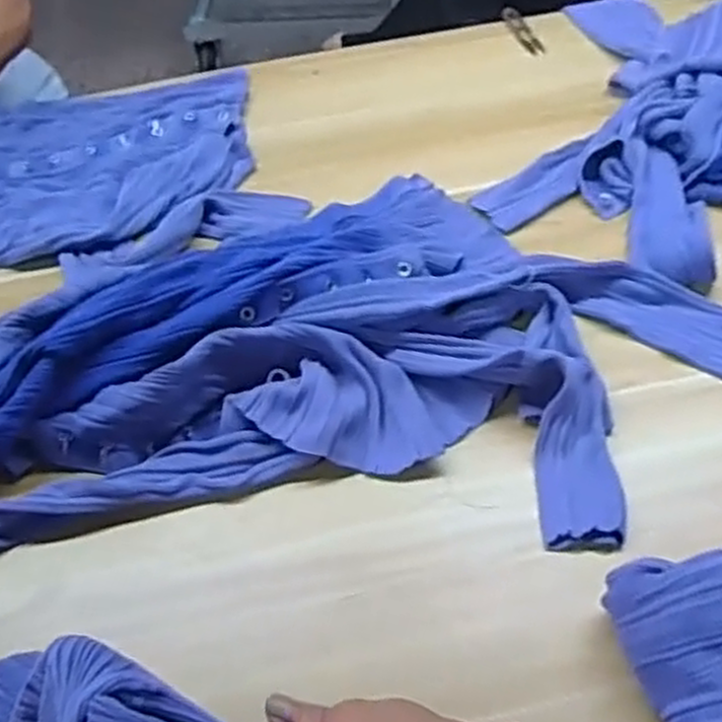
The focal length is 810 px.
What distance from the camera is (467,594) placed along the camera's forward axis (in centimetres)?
55.1

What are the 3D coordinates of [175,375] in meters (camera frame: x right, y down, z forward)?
(-0.140, 0.011, 0.605)

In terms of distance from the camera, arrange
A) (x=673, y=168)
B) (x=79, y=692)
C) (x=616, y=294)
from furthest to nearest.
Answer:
(x=673, y=168) → (x=616, y=294) → (x=79, y=692)

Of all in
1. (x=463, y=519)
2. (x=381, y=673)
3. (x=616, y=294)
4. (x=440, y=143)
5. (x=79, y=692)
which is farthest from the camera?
(x=440, y=143)

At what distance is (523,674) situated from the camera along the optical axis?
0.515m

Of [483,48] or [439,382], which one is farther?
[483,48]

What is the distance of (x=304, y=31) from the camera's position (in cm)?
232.5

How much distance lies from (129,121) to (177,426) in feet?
1.466

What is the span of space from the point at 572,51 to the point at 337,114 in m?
0.285

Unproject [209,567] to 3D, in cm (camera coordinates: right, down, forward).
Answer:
(-10.9, 14.8, 57.1)

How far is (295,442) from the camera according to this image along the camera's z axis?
0.605 meters

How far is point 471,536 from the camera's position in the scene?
575 mm

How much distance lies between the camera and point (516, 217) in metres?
0.778

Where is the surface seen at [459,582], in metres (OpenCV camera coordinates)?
(0.068, 0.153, 0.557)

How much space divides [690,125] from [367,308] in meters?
0.385

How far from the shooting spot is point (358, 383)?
2.071 ft

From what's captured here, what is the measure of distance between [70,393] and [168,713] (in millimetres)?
302

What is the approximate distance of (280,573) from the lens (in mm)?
568

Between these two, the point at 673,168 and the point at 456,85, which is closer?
the point at 673,168

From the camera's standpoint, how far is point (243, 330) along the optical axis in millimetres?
624

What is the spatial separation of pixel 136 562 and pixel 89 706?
0.737 feet

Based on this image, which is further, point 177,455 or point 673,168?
point 673,168

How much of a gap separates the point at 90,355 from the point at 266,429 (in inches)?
5.86
